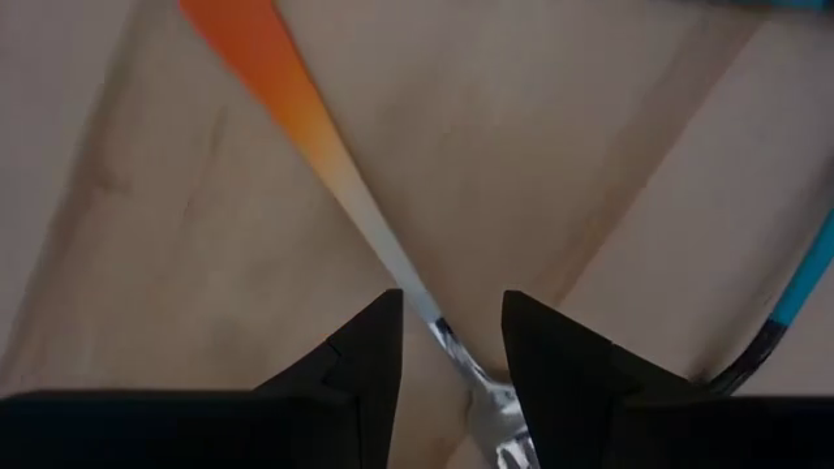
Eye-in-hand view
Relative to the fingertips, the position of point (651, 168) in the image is higher.
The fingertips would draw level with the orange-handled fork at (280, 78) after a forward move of 19 mm.
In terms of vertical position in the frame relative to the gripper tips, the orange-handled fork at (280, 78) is further up.
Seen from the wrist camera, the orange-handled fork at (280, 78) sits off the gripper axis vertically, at 57 mm up.
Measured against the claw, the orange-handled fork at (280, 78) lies left.
